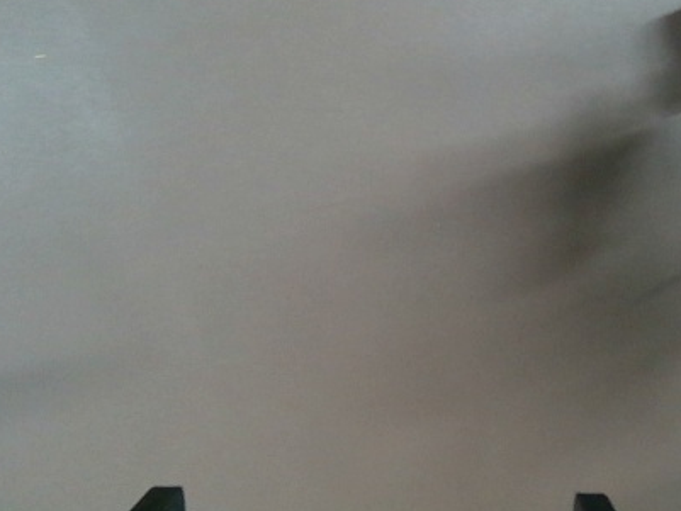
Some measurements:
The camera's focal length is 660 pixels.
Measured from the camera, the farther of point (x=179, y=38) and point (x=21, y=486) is point (x=21, y=486).
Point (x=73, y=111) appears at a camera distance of 47.7 cm.
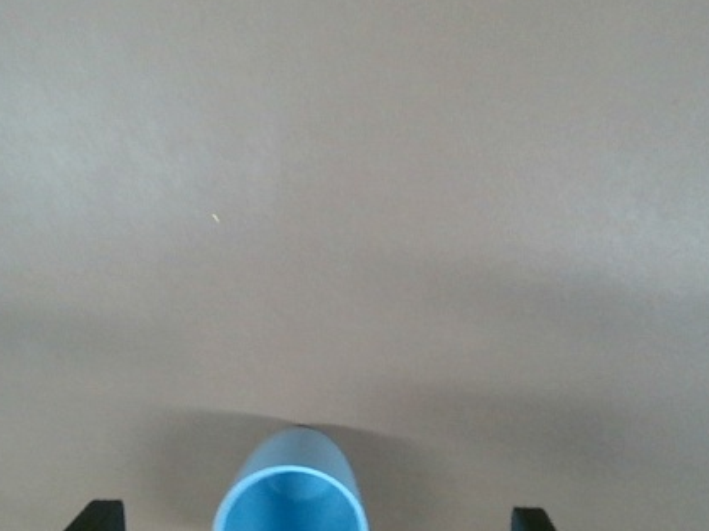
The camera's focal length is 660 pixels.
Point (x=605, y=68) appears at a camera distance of 41.5 cm.
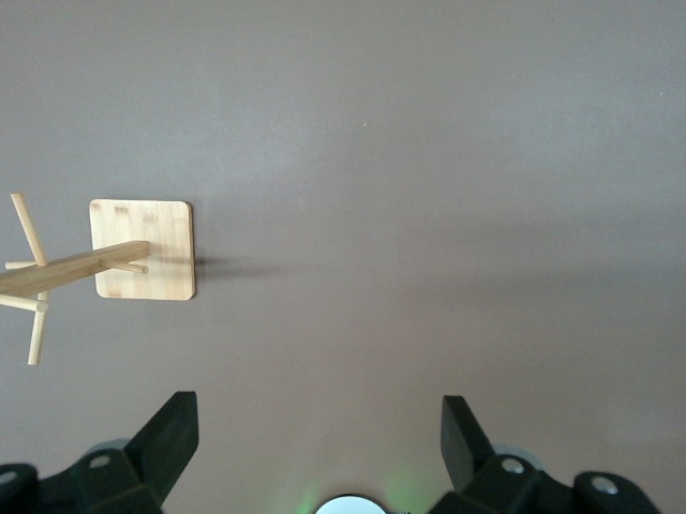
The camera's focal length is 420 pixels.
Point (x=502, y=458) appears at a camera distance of 11.2 cm.
